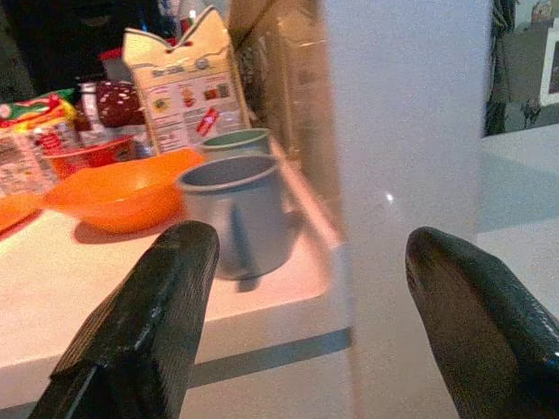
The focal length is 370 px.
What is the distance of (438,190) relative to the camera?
232 mm

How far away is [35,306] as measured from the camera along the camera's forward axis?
0.301 meters

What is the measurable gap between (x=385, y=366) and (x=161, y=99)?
1.450 ft

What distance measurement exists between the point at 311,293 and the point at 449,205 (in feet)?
0.357

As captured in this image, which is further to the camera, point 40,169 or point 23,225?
point 40,169

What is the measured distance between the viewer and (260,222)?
0.273m

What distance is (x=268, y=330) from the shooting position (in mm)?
260

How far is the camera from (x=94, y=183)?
48.6 cm

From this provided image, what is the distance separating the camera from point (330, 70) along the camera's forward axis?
19.8 centimetres

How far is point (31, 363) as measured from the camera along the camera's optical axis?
9.54 inches

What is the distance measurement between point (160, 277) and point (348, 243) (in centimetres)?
18.4

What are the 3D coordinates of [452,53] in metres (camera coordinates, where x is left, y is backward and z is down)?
(-0.095, -0.200, -0.086)

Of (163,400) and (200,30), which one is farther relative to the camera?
(200,30)

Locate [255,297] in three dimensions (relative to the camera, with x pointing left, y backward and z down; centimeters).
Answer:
(1.7, -26.3, 6.3)

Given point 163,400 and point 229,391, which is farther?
point 229,391

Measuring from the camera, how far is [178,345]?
0.071 metres

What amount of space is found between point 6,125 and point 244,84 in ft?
1.343
